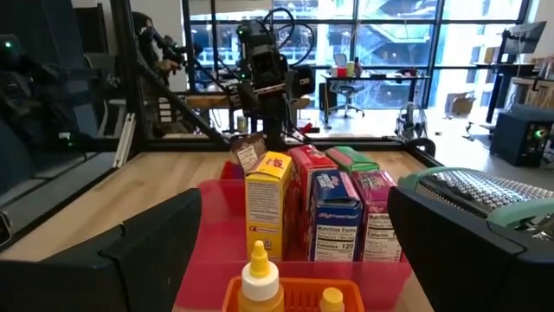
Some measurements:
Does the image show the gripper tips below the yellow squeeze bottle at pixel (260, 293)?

No.

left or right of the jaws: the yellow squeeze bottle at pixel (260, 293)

The yellow squeeze bottle at pixel (260, 293)? left.

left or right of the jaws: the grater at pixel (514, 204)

The grater at pixel (514, 204)? right.

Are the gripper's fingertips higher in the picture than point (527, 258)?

Yes.

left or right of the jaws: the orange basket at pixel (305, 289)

The orange basket at pixel (305, 289)? right.

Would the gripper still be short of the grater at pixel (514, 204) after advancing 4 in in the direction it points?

yes

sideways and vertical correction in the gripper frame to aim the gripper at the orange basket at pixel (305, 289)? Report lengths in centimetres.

Move 1.5 cm right and 14.3 cm down.

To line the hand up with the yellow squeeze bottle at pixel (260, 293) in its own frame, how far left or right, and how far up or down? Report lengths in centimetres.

You'd move 2.1 cm left and 10.1 cm down.

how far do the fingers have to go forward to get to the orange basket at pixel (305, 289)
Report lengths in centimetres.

9.4 cm forward.

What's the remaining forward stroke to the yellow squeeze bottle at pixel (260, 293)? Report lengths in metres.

Approximately 0.051 m.

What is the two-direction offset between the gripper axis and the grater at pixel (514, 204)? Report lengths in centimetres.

Move 20.7 cm right and 7.6 cm down.

